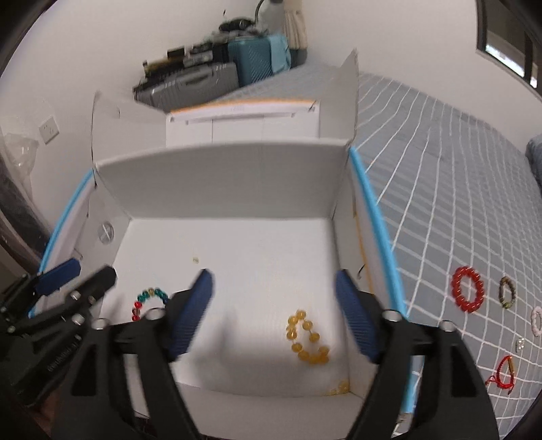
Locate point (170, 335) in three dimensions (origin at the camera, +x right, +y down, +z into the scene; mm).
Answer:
(-40, 44, 63)

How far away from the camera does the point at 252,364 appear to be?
17.0 centimetres

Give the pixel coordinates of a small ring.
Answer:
(519, 344)

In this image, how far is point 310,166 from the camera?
0.212m

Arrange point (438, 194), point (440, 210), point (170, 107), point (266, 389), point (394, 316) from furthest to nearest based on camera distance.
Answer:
point (170, 107)
point (438, 194)
point (440, 210)
point (266, 389)
point (394, 316)

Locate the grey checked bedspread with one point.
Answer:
(440, 190)

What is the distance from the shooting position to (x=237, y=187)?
239 millimetres

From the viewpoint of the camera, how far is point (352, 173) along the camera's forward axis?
0.590ft

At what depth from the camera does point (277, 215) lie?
27.5 cm

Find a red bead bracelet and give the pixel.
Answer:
(468, 293)

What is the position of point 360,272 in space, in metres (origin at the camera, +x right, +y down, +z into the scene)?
(0.070, 0.043, 0.160)

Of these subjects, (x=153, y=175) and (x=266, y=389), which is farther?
(x=153, y=175)

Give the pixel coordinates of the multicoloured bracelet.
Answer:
[149,300]

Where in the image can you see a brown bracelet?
(507, 293)

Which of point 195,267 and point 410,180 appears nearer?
point 195,267

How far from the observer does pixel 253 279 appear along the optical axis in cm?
22.9

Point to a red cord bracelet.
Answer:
[504, 375]

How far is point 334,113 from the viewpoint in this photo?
265mm

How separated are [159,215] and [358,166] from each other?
0.912ft

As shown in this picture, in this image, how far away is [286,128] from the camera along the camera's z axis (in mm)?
396

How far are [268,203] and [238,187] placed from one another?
1.72 inches

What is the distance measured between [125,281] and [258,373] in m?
0.212

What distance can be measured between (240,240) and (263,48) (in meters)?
1.019
